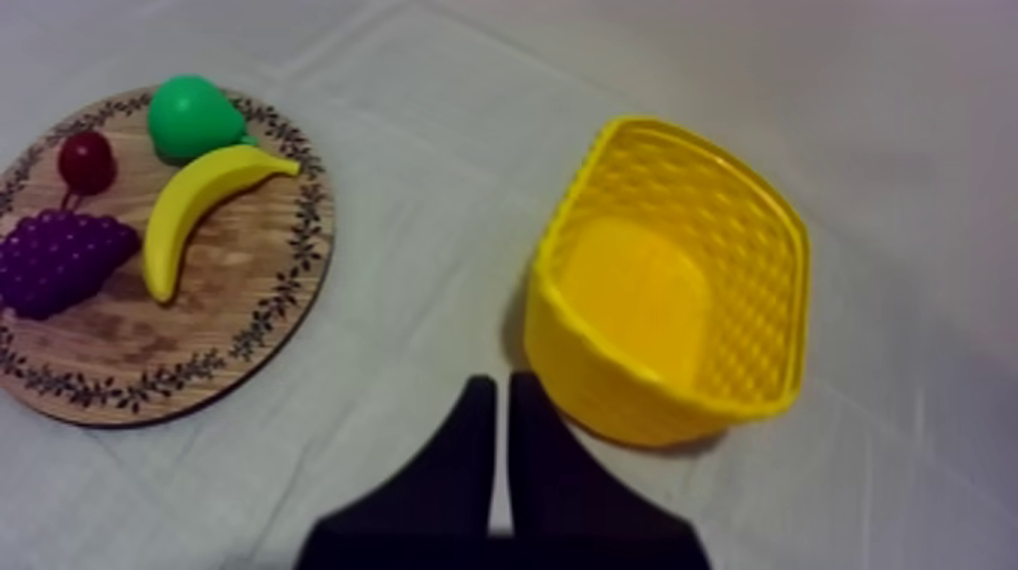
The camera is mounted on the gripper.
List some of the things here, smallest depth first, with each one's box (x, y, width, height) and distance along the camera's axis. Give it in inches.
- purple toy grapes: [0, 209, 141, 111], 11.4 in
- red toy cherry: [58, 130, 59, 66], 13.5 in
- yellow toy banana: [142, 146, 158, 157], 14.5 in
- green toy pear: [148, 76, 110, 88], 14.5 in
- round wooden board: [0, 88, 333, 338], 14.6 in
- yellow plastic basket: [524, 118, 285, 328], 18.5 in

